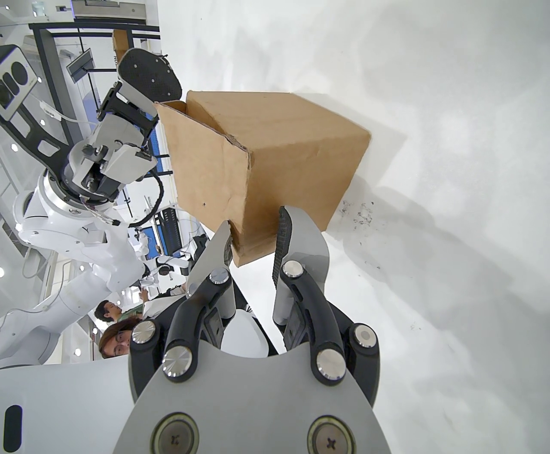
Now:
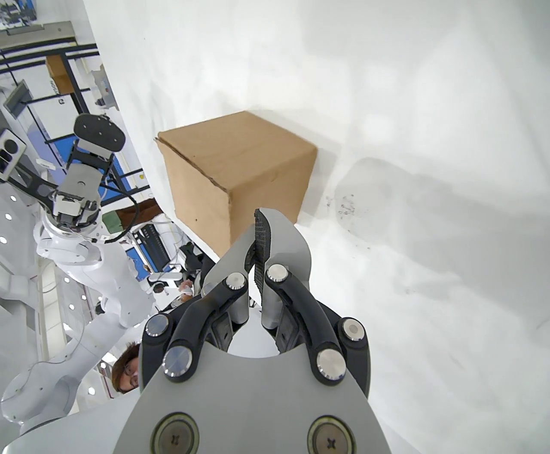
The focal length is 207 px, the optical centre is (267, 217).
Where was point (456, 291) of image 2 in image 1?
[478, 336]
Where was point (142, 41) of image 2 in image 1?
[199, 20]
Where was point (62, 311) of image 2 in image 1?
[72, 269]
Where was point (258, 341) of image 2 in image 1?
[243, 344]
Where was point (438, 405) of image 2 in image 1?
out of view
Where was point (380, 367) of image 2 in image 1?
hidden
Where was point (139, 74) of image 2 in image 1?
[190, 53]
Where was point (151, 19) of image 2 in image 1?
out of view
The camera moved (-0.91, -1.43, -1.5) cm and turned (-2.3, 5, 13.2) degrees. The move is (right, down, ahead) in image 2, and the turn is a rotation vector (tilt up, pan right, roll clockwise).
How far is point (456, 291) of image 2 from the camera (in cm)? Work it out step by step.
Same point in image 1: (478, 336)
Lens distortion: too large to triangulate
Estimated depth ~ 11.5 cm
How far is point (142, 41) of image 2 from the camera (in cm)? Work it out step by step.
Same point in image 1: (199, 20)
Lens distortion: too large to triangulate
Estimated depth ~ 26.1 cm
